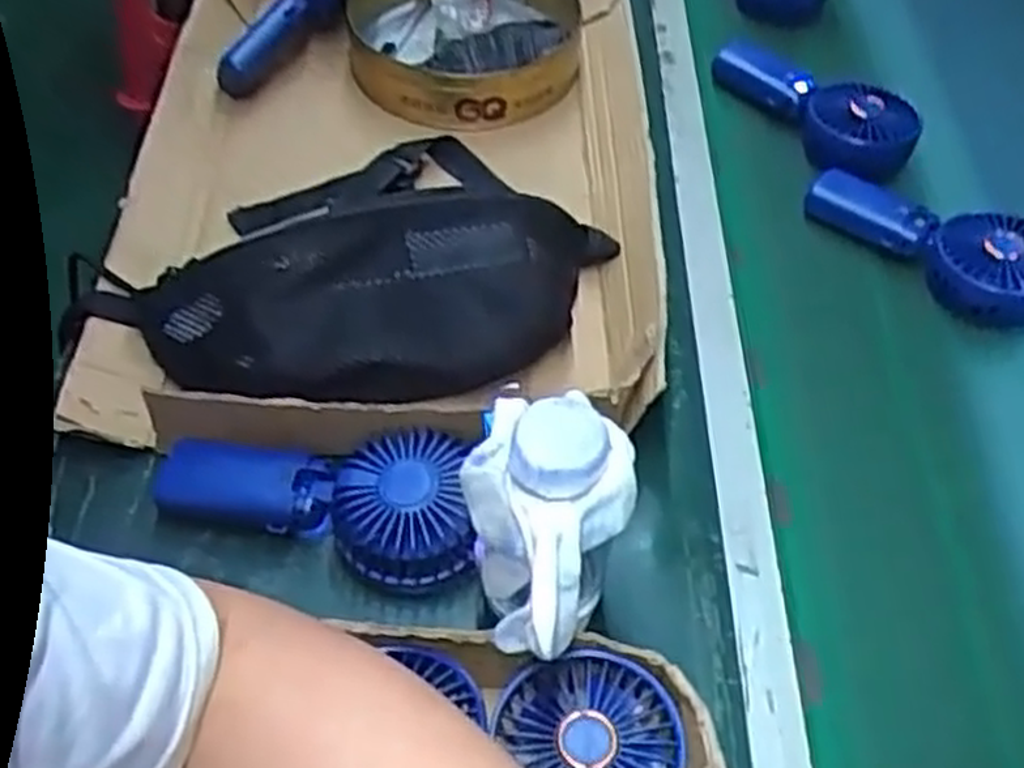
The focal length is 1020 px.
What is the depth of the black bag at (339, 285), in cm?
61.9
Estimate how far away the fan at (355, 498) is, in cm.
55.0
